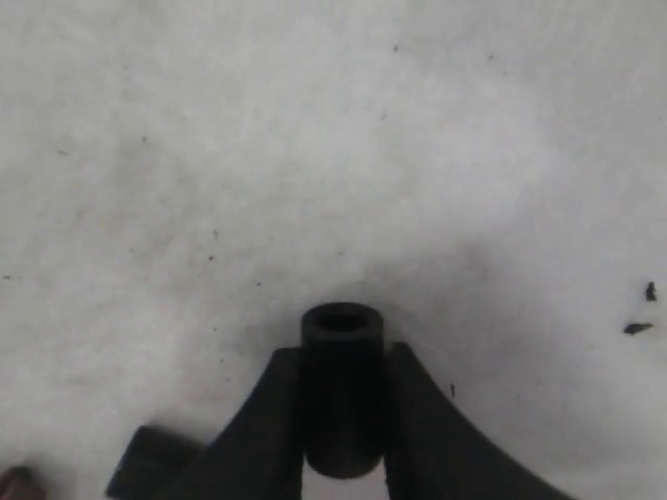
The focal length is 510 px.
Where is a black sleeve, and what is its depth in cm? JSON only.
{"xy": [343, 400], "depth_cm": 10.3}
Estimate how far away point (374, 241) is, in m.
0.13
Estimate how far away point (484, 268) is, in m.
0.13
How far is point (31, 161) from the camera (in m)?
0.12
